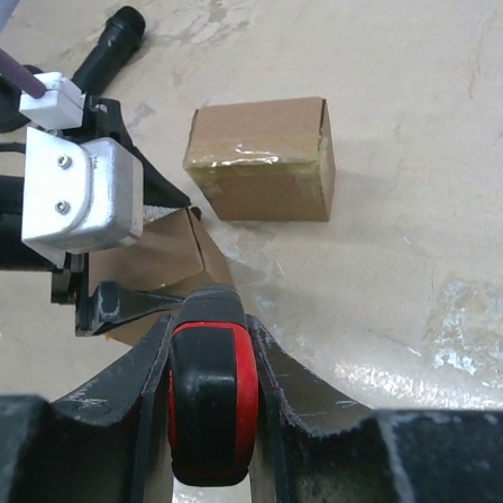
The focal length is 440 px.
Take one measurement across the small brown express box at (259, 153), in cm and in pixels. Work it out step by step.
Real size ~ 11.0 cm
Edges: (259, 102), (259, 219)
Size in the image = 219 - 102 = 117 px
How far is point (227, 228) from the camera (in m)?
0.45
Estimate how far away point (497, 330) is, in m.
0.34
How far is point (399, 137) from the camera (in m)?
0.43
